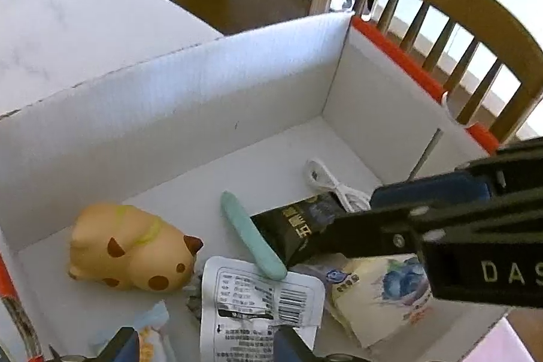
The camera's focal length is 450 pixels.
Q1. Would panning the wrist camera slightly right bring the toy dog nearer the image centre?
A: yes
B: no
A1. B

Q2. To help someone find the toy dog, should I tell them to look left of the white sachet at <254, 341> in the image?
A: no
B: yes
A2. B

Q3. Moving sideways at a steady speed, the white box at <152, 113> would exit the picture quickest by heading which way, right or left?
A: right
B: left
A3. B

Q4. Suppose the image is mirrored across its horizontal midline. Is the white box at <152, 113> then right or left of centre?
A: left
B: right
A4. A

